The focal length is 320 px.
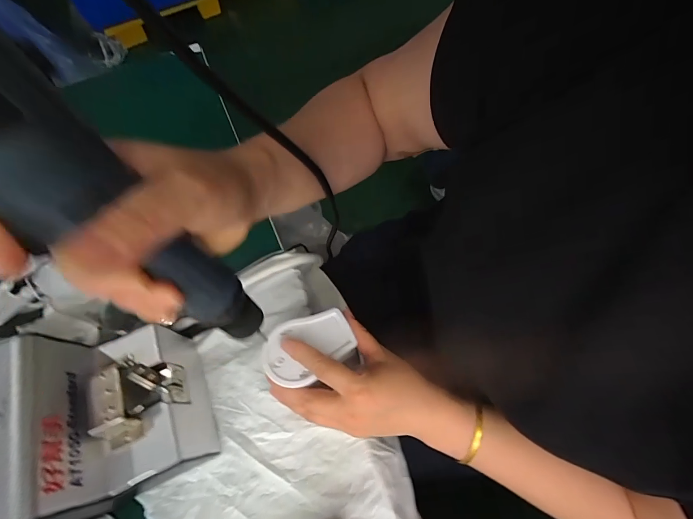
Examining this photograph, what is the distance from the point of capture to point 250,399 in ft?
1.128

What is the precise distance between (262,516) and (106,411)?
0.554 ft

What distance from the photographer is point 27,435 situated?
0.698ft

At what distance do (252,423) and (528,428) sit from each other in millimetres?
254

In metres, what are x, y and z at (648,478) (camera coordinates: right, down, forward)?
(0.186, 0.135, 0.199)

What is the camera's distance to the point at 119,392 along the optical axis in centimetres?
25.7

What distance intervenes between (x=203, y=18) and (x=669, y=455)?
2.312m

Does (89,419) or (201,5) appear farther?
(201,5)

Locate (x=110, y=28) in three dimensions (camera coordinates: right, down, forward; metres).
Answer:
(-1.153, -1.131, 1.583)

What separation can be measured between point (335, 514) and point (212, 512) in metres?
0.116

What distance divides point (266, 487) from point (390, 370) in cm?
16.4

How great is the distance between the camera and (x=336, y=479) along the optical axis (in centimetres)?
30.7

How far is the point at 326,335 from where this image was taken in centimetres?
32.2

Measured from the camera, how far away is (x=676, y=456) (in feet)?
0.597

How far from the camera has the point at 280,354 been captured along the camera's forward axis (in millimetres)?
313

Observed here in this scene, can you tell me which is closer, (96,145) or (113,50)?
(96,145)

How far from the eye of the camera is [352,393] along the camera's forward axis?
27.8 centimetres

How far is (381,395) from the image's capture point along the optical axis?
282 mm

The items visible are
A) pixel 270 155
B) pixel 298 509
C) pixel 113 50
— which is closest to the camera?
pixel 270 155

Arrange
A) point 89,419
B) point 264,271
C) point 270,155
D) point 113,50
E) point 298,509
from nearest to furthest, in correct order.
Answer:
point 270,155, point 89,419, point 298,509, point 264,271, point 113,50

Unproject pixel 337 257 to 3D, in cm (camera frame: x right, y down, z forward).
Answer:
(-1.3, -0.2, 48.0)

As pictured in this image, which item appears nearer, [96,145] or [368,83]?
[96,145]

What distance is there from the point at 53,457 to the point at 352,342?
233 millimetres
